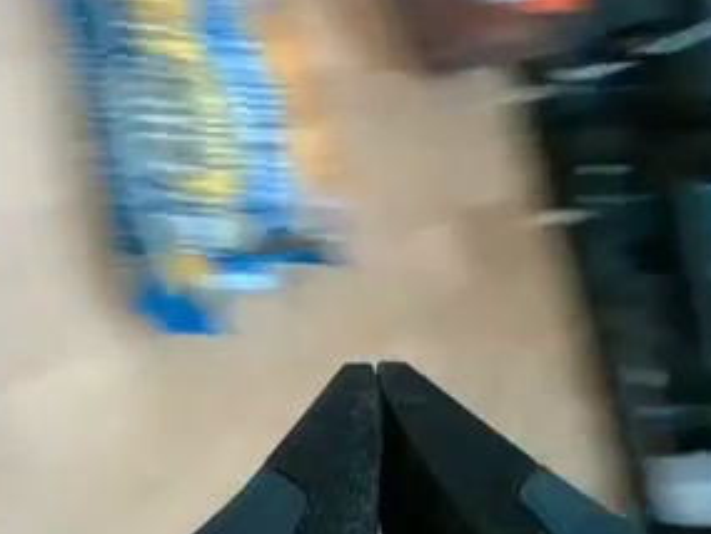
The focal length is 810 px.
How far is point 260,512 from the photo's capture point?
6.5 centimetres

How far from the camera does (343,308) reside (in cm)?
38.2

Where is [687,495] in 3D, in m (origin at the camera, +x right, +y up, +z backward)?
(0.305, -0.211, -0.773)

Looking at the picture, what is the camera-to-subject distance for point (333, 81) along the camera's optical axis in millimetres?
418

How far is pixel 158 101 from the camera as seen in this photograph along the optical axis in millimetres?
253

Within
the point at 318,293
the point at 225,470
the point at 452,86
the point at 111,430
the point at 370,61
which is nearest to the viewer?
the point at 111,430

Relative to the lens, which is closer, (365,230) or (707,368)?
(365,230)

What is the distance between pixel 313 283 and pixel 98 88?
0.471 ft

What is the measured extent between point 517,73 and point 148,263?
52.9cm

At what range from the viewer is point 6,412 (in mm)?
214

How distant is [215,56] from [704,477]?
2.268ft

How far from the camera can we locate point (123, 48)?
24.7cm

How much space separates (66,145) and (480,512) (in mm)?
218

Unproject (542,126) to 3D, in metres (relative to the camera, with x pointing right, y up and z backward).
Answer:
(0.163, 0.125, -0.725)

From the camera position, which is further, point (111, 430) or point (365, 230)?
point (365, 230)

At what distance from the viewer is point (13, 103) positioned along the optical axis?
234 millimetres

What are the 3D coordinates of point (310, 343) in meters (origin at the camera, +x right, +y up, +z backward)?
(-0.020, -0.033, -0.353)

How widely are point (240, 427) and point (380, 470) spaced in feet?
0.748

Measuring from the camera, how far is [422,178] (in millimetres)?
496

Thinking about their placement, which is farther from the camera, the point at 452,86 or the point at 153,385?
the point at 452,86

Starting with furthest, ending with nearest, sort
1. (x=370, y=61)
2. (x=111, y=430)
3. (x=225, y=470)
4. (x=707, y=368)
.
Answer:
1. (x=707, y=368)
2. (x=370, y=61)
3. (x=225, y=470)
4. (x=111, y=430)

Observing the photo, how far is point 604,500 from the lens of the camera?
27.95 inches

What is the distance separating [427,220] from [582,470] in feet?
0.971
